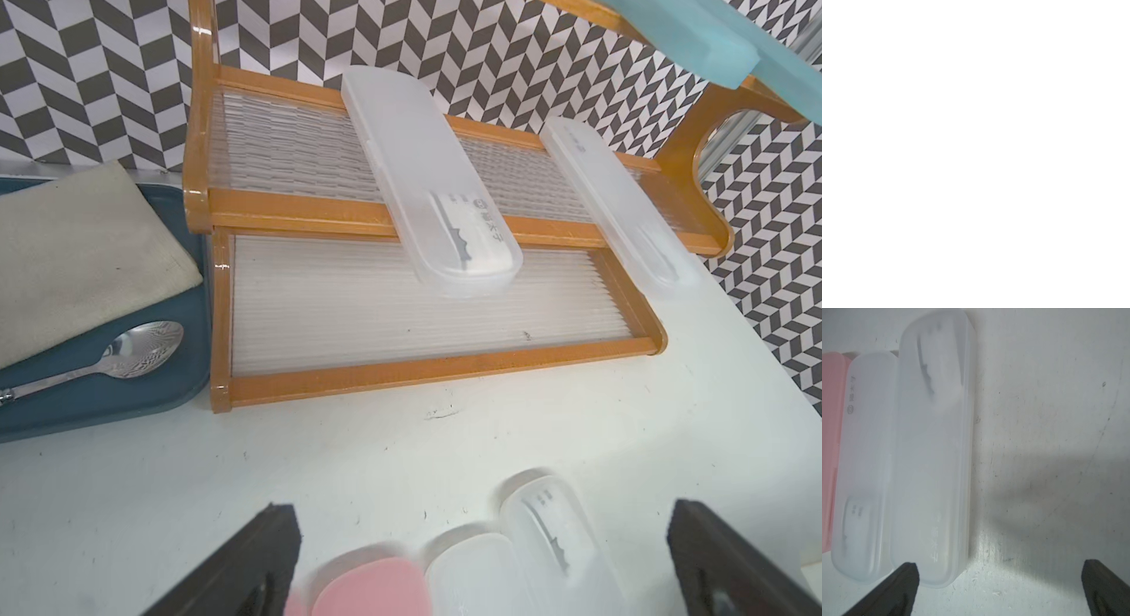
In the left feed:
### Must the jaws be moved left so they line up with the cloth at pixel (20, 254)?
Yes.

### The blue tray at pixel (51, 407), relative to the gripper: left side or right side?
Hmm, left.

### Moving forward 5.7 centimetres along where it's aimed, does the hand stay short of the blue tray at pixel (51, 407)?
Yes.

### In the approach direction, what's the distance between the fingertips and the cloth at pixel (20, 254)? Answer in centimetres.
The cloth at pixel (20, 254): 21.4 centimetres.

